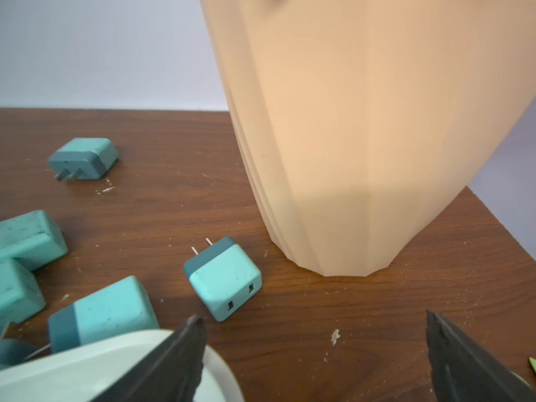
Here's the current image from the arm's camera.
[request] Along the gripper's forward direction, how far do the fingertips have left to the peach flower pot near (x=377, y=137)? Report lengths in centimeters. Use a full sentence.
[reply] The peach flower pot near (x=377, y=137) lies ahead of the gripper tips, along the gripper axis, by 3.6 cm.
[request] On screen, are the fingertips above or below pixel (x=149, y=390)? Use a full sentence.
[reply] In the shot, the fingertips are above pixel (x=149, y=390).
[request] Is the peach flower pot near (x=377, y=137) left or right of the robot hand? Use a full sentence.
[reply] Relative to the end effector, the peach flower pot near (x=377, y=137) falls on the right.
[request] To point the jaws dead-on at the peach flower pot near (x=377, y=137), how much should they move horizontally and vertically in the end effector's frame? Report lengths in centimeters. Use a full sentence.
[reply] The sideways and vertical offset from the gripper's axis to the peach flower pot near (x=377, y=137) is 2.6 cm right and 6.7 cm up.
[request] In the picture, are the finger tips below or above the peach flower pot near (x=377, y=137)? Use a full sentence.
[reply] The finger tips appear below the peach flower pot near (x=377, y=137) in the picture.
